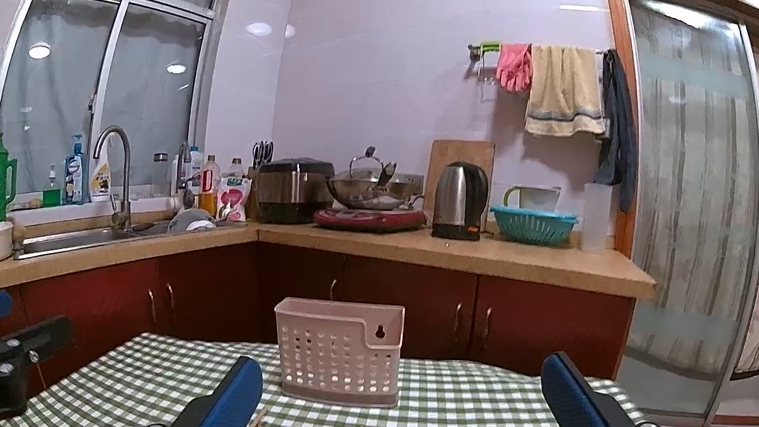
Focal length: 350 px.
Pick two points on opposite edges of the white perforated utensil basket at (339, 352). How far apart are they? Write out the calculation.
Actual size ≈ 15.7 cm
Edges: (332, 402), (340, 301)
Size in pixels = √((340 − 332)² + (402 − 301)²) = 101 px
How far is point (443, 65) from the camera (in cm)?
127.9
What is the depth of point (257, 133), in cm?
164.3
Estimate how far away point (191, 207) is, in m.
1.223
